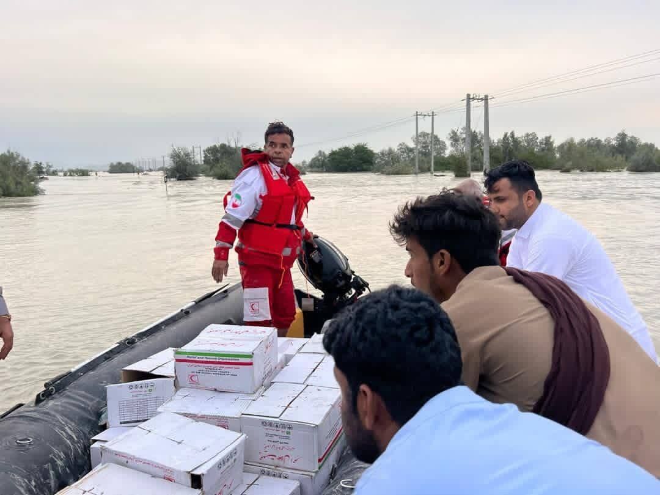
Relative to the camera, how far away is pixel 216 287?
7684mm

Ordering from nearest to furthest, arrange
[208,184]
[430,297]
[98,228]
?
[430,297], [98,228], [208,184]

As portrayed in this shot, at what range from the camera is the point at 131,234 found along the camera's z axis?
516 inches

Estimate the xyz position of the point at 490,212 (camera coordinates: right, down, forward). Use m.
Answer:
(0.42, -0.09, 1.42)

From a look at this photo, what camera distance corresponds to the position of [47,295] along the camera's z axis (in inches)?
292

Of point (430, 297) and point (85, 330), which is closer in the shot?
point (430, 297)

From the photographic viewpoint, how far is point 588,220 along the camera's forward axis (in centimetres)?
1313

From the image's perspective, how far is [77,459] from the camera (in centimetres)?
202

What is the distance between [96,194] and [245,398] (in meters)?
31.2

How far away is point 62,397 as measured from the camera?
2.34 meters

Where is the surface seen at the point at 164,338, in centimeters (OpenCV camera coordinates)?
(-96, 53, 312)

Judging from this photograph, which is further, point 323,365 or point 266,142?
point 266,142

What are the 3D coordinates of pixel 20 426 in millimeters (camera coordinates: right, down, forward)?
(-1165, 673, 2029)

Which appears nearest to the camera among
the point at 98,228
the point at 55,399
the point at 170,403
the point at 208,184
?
the point at 170,403

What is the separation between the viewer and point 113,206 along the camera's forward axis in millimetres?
21578

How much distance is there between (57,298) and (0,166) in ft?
81.8

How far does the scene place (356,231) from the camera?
12.8 m

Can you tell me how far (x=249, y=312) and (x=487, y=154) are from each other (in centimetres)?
2462

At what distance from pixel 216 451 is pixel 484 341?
0.92m

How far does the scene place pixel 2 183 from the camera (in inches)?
1067

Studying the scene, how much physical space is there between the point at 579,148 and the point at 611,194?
121ft

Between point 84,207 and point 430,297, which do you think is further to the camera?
point 84,207

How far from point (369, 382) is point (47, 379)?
15.0 ft
